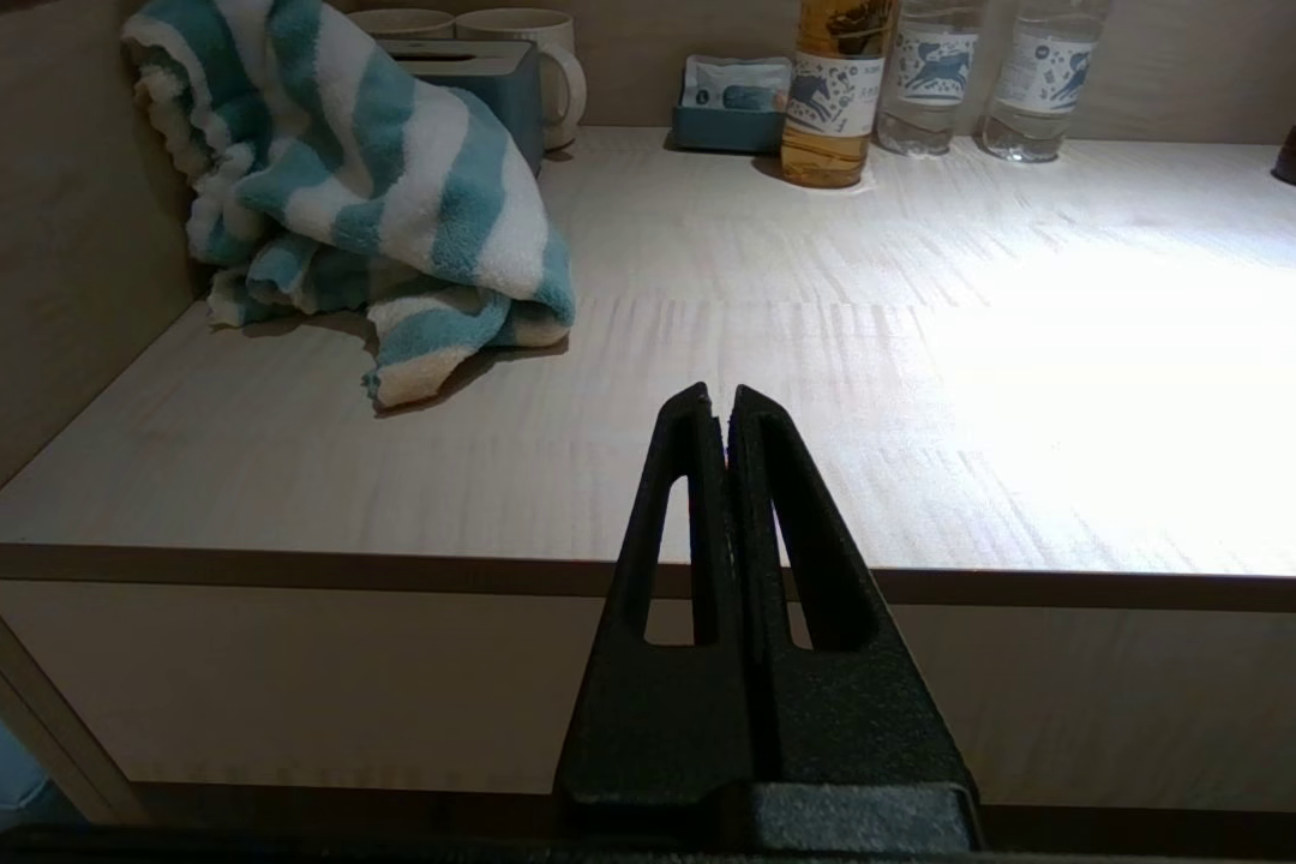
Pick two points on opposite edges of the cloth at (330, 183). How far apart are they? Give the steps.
Actual size ≈ 18.1 cm
Edges: (186, 236), (502, 122)
Size in pixels = √((502 - 186)² + (236 - 122)²) = 336 px
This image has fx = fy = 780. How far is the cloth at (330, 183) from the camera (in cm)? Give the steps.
Depth = focal length × actual size / size in pixels = 780 × 18.1 / 336 = 42.0 cm
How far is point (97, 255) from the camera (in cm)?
35.2
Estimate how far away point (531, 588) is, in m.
0.288
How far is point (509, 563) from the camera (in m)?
0.283
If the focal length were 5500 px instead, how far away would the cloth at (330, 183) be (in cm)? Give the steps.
Depth = focal length × actual size / size in pixels = 5500 × 18.1 / 336 = 296.3 cm
